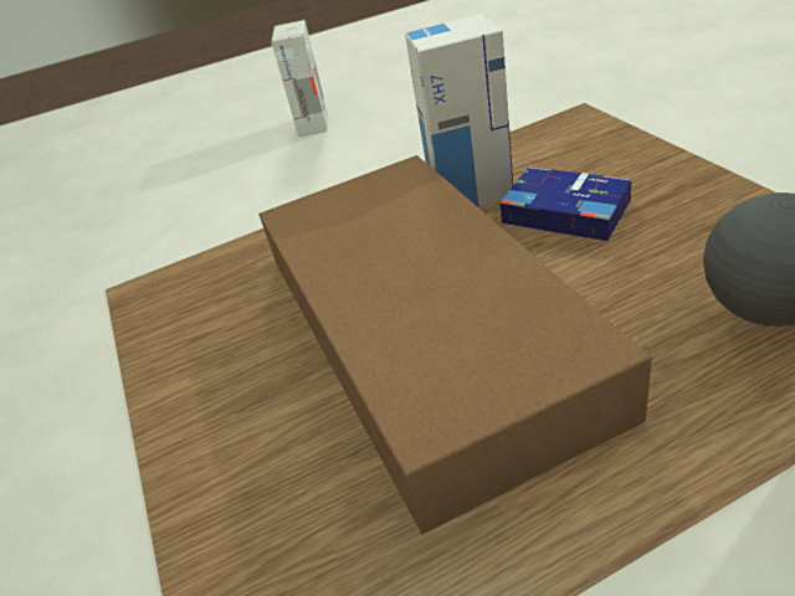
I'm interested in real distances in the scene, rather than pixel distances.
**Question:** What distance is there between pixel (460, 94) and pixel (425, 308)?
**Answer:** 6 inches

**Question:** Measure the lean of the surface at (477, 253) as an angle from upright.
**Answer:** 90°

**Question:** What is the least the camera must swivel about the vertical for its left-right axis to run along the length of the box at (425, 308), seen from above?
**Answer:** 66°

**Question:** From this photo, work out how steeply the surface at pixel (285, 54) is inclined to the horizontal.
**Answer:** 90°

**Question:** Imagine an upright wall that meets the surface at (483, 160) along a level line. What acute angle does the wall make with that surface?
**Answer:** 0°

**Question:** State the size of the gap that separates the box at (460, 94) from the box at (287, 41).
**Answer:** 7 inches

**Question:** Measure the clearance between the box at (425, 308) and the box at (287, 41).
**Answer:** 7 inches

